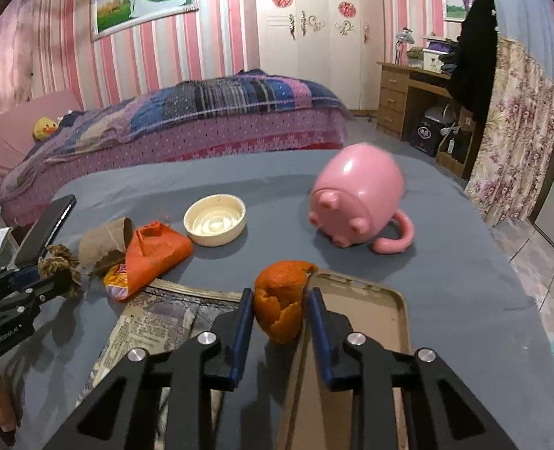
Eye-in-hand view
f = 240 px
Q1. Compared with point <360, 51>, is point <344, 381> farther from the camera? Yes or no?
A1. No

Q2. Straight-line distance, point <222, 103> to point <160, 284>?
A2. Roughly 96.3 cm

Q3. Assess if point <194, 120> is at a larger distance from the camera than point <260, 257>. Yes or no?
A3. Yes

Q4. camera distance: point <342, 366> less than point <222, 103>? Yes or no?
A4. Yes

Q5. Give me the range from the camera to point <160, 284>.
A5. Roughly 17.1 cm

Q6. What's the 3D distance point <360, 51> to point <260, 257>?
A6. Roughly 295.7 cm

